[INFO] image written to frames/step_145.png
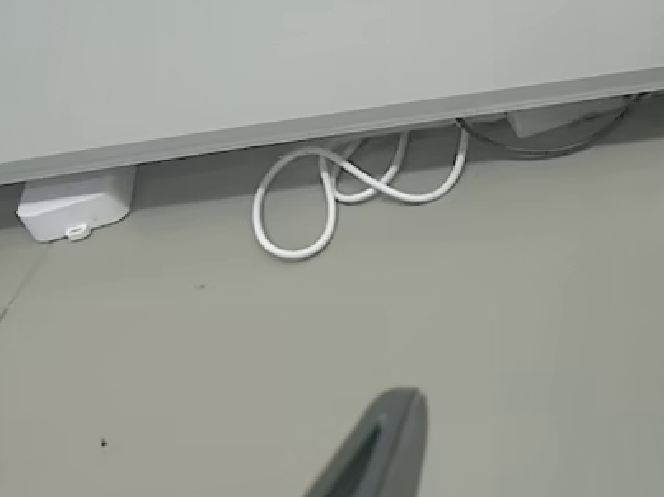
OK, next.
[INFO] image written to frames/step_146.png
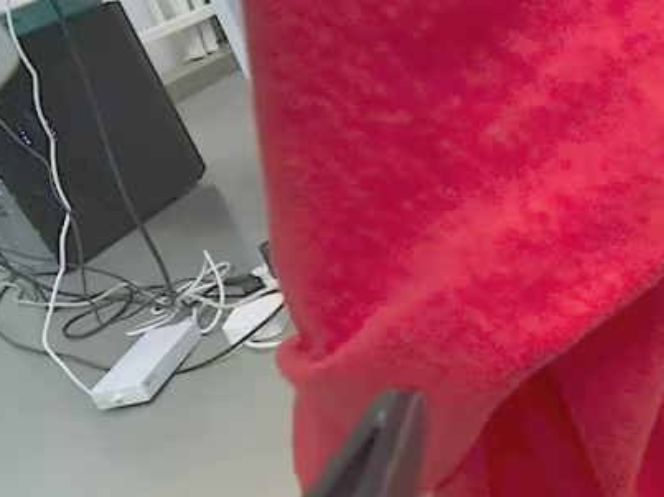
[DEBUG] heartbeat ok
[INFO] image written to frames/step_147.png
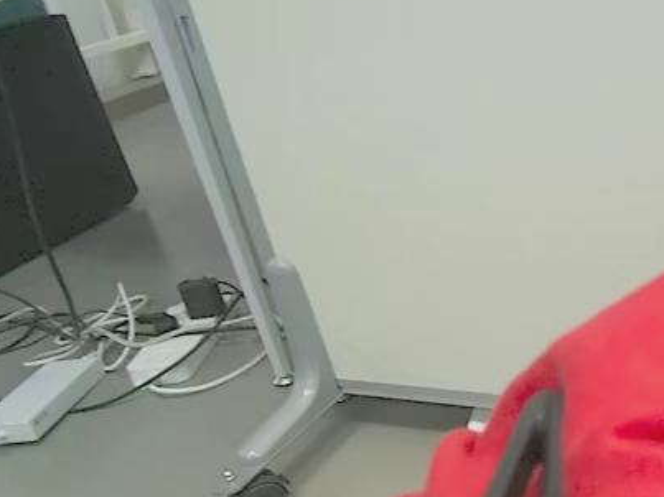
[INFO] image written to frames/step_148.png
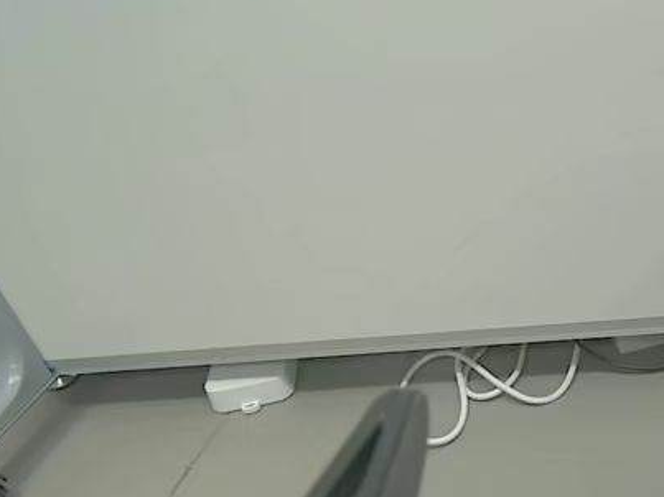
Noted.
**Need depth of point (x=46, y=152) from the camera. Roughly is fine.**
That's 0.89m.

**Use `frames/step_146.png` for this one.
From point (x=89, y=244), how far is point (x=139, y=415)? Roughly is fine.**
The distance is about 0.89m.

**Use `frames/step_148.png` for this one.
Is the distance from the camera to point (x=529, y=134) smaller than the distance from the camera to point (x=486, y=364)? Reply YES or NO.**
YES

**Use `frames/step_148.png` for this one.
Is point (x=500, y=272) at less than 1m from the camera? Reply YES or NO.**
YES

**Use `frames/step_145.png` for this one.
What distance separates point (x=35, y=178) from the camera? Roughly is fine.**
That's 0.86m.

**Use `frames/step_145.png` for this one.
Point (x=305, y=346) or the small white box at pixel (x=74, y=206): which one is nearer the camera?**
Point (x=305, y=346), by the look of it.

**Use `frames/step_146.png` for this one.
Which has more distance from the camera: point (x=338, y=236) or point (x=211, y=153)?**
I think point (x=211, y=153).

